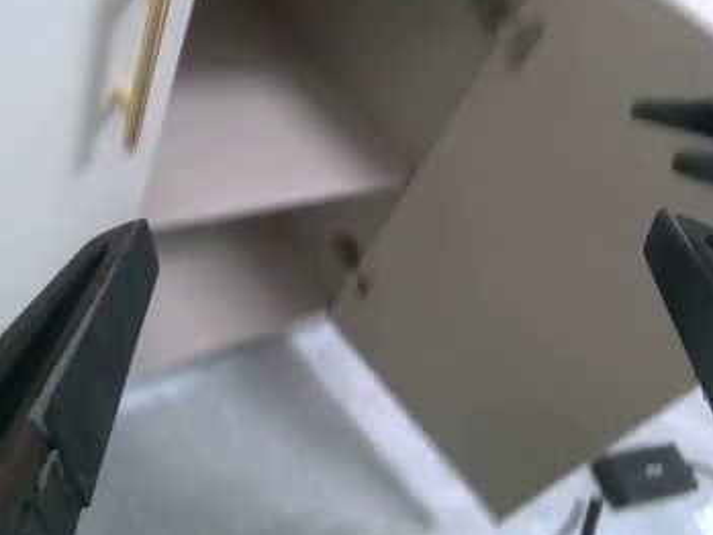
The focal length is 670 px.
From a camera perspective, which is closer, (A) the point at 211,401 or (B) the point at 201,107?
(B) the point at 201,107

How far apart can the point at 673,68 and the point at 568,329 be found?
0.300 m

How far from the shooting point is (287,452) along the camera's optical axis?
1007mm

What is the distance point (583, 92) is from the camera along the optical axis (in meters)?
0.649

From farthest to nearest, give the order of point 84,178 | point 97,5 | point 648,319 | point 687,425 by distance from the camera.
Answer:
point 687,425 → point 648,319 → point 84,178 → point 97,5

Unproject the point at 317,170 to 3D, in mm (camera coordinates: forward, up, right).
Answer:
(782, 114, -45)

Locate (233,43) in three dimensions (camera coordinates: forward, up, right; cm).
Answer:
(88.4, 29.9, -16.3)

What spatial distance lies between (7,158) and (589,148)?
0.519 metres

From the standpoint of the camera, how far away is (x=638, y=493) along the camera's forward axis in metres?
1.220

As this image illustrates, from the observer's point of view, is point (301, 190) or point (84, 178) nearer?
point (84, 178)

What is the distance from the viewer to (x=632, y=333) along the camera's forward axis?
701 mm

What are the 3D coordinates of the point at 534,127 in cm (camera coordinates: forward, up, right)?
(69.5, 14.7, 18.7)

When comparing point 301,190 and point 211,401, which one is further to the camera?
point 211,401

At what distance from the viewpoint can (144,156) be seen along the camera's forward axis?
0.526 metres

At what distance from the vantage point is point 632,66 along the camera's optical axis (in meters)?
0.609

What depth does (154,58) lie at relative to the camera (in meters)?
0.419

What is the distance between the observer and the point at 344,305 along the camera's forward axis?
983 mm

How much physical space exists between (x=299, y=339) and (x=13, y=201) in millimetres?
707

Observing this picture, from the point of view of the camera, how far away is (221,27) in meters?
0.895

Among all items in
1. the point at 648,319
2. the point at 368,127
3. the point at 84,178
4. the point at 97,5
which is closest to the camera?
the point at 97,5

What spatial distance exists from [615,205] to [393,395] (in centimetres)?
45.0

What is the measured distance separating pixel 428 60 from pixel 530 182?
0.630ft

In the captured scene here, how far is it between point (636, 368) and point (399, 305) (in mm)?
319
